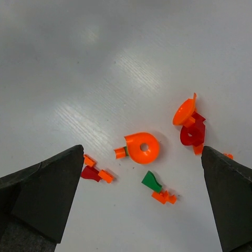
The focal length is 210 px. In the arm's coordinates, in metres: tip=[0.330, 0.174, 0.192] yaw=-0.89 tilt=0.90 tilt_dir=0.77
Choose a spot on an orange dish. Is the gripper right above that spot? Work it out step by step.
Orange dish: pixel (184, 111)
Where the gripper would land: (160, 139)
Offset right in the image ≈ 0.037 m
Offset up in the image ≈ 0.042 m
Image right, in the arm's axes = (cos(yaw), sin(yaw)) = (cos(-0.89), sin(-0.89)) = (0.629, -0.777)
Image up, in the arm's axes = (-sin(yaw), cos(yaw)) = (0.777, 0.629)
Move = offset right × image right + offset up × image up = 0.037 × (0.629, -0.777) + 0.042 × (0.777, 0.629) = (0.056, -0.002) m
Goal = tip + move = (0.330, 0.174) + (0.056, -0.002) = (0.386, 0.172) m
Distance to move = √(0.056² + (-0.002)²) = 0.056 m
Lined up (within 0.02 m)? 0.056 ≥ 0.02, so no
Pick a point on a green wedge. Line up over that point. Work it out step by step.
Green wedge: pixel (152, 181)
Where the gripper would land: (160, 139)
Offset right in the image ≈ -0.014 m
Offset up in the image ≈ -0.065 m
Image right, in the arm's axes = (cos(yaw), sin(yaw)) = (cos(-0.89), sin(-0.89)) = (0.629, -0.777)
Image up, in the arm's axes = (-sin(yaw), cos(yaw)) = (0.777, 0.629)
Move = offset right × image right + offset up × image up = -0.014 × (0.629, -0.777) + (-0.065) × (0.777, 0.629) = (-0.059, -0.030) m
Goal = tip + move = (0.330, 0.174) + (-0.059, -0.030) = (0.271, 0.144) m
Distance to move = √((-0.059)² + (-0.030)²) = 0.066 m
Lined up before moving (within 0.02 m)? 0.066 ≥ 0.02, so no
